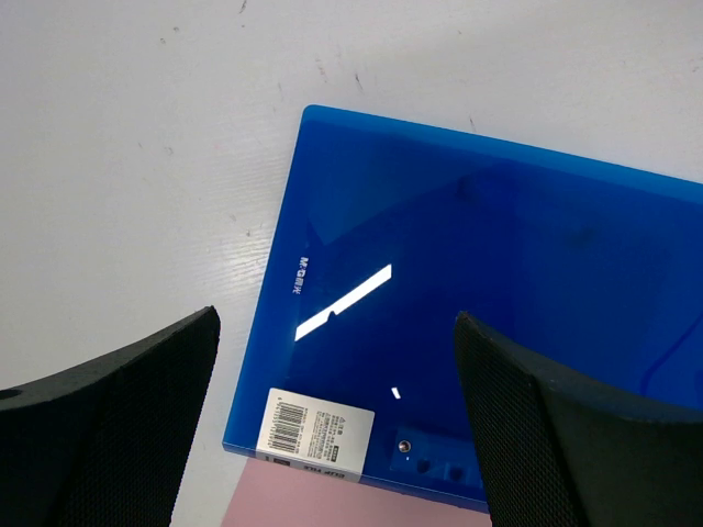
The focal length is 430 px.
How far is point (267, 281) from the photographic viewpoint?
29.1 cm

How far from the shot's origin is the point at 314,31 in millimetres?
302

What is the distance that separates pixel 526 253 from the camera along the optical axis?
289 mm

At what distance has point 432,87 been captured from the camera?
0.980 ft

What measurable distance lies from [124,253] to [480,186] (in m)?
0.251

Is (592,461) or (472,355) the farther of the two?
(472,355)

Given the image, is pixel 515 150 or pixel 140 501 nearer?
pixel 140 501

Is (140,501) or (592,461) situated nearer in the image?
(592,461)

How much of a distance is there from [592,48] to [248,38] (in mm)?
242

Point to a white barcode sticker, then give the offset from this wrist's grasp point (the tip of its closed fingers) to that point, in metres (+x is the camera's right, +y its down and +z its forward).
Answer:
(316, 423), offset (-0.015, 0.084, 0.128)

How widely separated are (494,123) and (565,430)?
266mm

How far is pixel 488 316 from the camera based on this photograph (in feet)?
0.942

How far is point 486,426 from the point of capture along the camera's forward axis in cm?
11.3

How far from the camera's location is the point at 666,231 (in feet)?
0.945

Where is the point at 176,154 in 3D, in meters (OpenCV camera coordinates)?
(-0.122, -0.079, 0.301)

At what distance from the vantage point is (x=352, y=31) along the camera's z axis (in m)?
0.301

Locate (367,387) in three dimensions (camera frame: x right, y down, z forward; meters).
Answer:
(0.012, 0.079, 0.283)

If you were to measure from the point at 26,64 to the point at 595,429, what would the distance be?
399 mm

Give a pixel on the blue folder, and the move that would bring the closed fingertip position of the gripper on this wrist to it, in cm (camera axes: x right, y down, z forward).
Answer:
(493, 286), offset (10.3, -0.4, 13.9)
